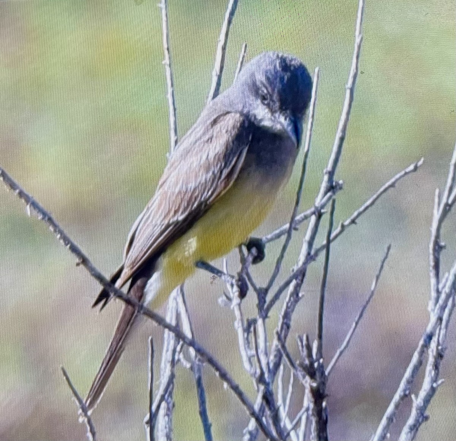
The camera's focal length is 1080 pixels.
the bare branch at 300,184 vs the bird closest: The bare branch
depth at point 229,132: 582 millimetres
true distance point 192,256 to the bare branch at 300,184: 125 millimetres
